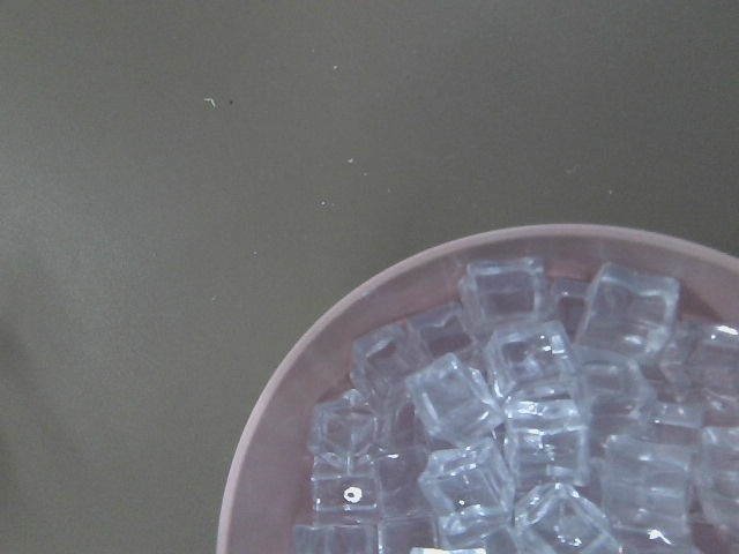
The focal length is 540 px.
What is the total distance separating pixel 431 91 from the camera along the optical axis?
10.29 inches

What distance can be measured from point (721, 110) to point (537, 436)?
0.170 m

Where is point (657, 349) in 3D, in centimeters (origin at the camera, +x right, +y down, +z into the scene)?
(8.9, 2.1, 16.6)

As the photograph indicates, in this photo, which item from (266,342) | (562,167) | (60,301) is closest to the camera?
(562,167)

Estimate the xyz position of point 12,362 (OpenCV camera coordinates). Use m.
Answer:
(-0.201, 0.047, 0.300)

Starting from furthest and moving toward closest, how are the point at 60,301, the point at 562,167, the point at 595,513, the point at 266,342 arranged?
the point at 60,301, the point at 266,342, the point at 562,167, the point at 595,513

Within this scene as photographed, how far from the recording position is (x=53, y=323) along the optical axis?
29.6 cm

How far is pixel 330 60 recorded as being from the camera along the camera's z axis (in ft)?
0.899

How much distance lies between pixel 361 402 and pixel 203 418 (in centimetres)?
11.7

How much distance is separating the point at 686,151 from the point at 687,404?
12.2 cm

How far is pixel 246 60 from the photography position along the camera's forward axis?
0.284 m

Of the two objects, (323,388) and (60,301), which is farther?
(60,301)

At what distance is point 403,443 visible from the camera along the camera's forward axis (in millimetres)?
190

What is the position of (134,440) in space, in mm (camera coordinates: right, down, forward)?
(-123, 84, 280)

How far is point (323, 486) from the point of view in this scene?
194 millimetres

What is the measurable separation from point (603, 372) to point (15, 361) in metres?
0.302

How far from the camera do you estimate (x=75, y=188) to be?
0.300m

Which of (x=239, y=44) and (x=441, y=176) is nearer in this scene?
(x=441, y=176)

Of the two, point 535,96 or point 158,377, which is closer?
point 535,96

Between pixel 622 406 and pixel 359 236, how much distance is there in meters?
0.141

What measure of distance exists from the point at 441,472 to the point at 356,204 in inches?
5.30

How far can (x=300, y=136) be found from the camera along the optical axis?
0.900ft

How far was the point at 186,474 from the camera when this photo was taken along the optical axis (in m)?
0.272
